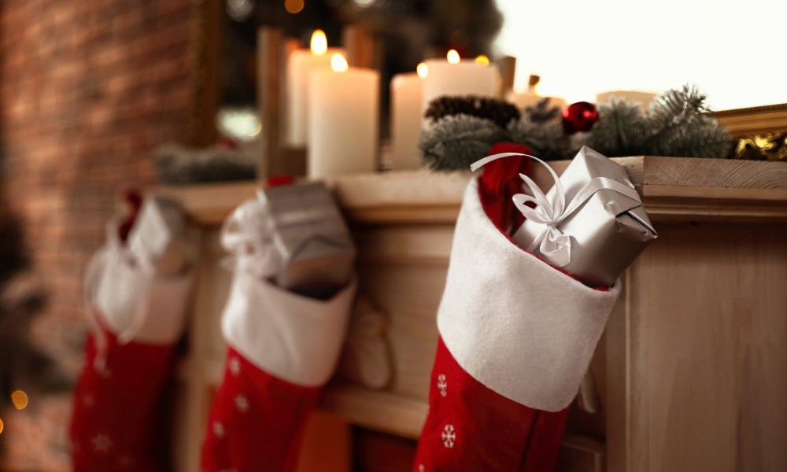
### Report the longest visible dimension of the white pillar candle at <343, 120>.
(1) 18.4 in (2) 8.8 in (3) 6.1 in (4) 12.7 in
3

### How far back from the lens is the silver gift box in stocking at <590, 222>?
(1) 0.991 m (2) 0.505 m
1

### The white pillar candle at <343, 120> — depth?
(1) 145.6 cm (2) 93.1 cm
1

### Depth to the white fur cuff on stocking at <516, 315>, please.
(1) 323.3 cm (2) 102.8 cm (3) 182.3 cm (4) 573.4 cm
2

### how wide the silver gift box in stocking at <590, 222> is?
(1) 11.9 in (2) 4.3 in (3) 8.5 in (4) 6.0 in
2

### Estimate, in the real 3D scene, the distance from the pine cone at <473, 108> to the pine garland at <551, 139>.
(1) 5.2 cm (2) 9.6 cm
2

